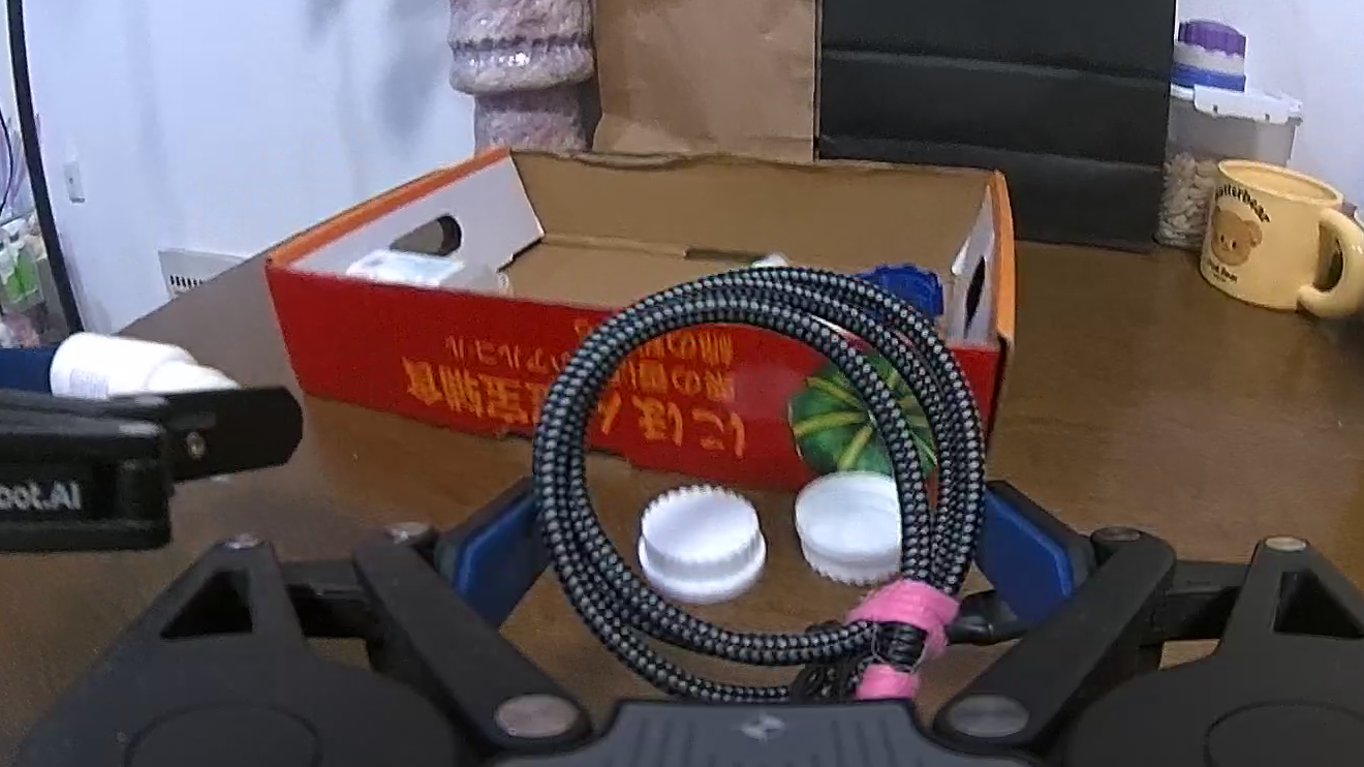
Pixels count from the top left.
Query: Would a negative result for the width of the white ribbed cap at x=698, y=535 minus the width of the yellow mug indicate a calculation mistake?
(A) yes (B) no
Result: B
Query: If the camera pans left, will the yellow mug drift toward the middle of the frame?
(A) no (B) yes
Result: A
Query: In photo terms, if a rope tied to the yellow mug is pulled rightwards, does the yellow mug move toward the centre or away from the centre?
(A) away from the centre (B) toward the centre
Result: A
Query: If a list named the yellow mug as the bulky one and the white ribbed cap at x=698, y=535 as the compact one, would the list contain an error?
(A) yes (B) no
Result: B
